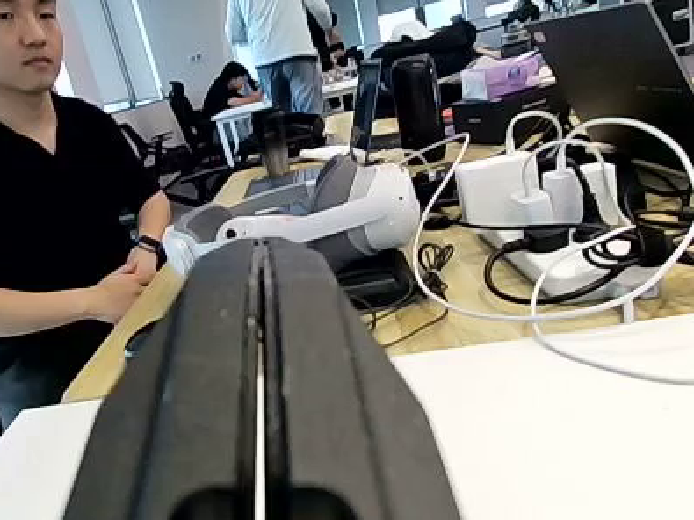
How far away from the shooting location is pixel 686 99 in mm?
638

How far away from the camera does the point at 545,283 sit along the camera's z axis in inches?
18.79

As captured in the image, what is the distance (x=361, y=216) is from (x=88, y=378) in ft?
1.00

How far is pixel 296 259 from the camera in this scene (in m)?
0.08

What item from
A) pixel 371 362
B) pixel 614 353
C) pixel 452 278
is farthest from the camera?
pixel 452 278

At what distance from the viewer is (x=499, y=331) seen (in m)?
0.43

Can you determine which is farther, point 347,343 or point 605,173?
point 605,173

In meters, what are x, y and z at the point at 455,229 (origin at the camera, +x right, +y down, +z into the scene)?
(0.124, -0.037, 0.643)

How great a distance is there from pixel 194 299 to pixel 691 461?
305 mm

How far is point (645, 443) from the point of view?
0.31 m

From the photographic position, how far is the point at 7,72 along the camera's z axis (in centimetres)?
74.3

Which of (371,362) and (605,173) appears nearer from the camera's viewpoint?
(371,362)

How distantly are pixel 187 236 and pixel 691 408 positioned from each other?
0.44 metres

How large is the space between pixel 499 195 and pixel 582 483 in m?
0.34

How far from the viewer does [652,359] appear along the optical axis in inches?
14.51

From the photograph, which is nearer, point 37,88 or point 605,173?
point 605,173

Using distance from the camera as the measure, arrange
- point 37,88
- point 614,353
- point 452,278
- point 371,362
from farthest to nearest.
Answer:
point 37,88, point 452,278, point 614,353, point 371,362

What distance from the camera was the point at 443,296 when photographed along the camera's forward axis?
0.50 metres

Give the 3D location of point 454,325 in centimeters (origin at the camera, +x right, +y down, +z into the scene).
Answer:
(8.5, 5.3, 45.3)

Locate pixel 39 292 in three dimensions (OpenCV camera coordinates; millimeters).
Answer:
(-496, 54, 800)

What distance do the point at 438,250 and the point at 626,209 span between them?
0.17 metres

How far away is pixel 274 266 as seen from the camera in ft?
0.26

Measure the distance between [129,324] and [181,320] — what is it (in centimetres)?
57.8
